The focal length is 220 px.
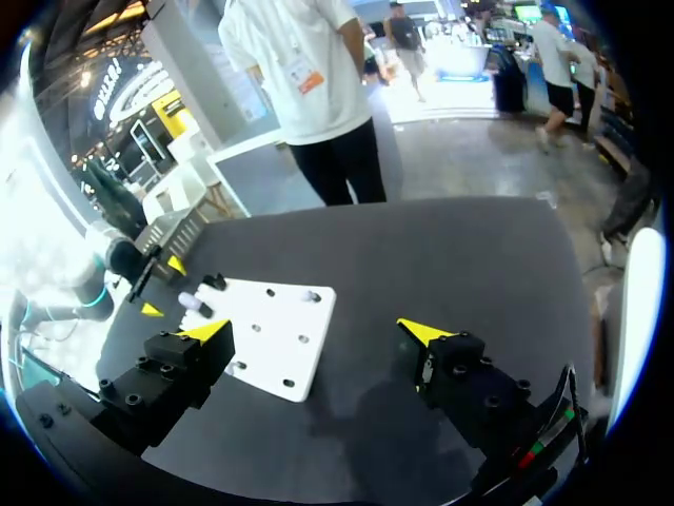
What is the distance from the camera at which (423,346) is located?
0.239ft

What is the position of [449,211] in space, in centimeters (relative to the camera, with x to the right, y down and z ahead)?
(20.1, -5.5, 31.5)

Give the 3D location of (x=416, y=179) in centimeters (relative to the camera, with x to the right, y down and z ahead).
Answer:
(69.5, -49.6, 152.2)

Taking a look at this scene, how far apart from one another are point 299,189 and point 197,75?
224.4 centimetres

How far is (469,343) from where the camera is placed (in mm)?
64

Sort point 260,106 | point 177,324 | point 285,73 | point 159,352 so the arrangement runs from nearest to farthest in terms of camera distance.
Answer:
1. point 159,352
2. point 177,324
3. point 285,73
4. point 260,106

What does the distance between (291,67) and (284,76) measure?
0.129 ft

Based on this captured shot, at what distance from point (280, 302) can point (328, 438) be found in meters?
0.203

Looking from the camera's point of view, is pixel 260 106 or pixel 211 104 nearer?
pixel 211 104

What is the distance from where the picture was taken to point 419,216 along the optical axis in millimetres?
334

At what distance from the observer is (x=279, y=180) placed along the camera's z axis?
2.113 metres

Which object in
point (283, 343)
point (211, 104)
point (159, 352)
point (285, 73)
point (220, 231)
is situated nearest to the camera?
point (159, 352)

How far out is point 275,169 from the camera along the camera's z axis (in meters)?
2.049

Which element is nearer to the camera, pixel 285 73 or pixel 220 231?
pixel 220 231

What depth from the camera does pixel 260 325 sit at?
12.01 inches

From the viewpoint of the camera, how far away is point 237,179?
5.339 ft

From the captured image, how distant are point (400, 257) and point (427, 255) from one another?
38 millimetres

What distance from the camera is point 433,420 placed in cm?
15.1

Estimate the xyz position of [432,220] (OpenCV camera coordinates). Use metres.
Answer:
(0.168, -0.039, 0.317)

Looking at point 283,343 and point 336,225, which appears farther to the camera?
point 336,225

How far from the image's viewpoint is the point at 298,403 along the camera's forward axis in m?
0.215

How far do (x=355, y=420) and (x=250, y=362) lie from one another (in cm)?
16.3

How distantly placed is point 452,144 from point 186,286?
7.172 ft
